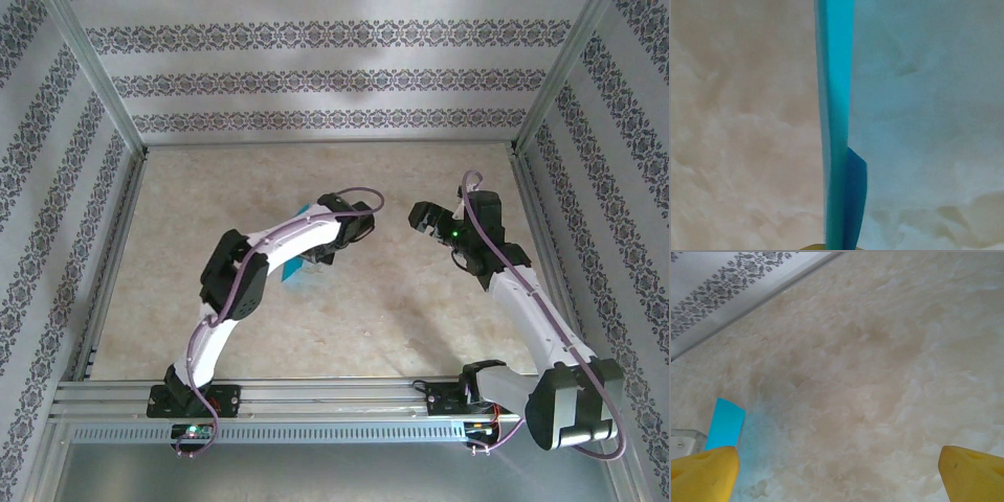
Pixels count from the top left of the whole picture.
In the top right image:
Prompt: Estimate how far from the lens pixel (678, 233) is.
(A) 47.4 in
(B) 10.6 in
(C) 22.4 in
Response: (B) 10.6 in

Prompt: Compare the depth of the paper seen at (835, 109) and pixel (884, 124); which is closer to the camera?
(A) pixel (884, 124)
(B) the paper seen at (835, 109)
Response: (B) the paper seen at (835, 109)

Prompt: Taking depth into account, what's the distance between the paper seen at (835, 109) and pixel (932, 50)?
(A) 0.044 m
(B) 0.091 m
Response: (B) 0.091 m

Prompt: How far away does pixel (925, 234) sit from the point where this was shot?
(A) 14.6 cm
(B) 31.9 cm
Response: (A) 14.6 cm

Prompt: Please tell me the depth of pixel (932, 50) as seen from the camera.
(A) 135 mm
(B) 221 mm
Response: (A) 135 mm

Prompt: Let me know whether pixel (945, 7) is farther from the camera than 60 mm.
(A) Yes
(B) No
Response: (A) Yes

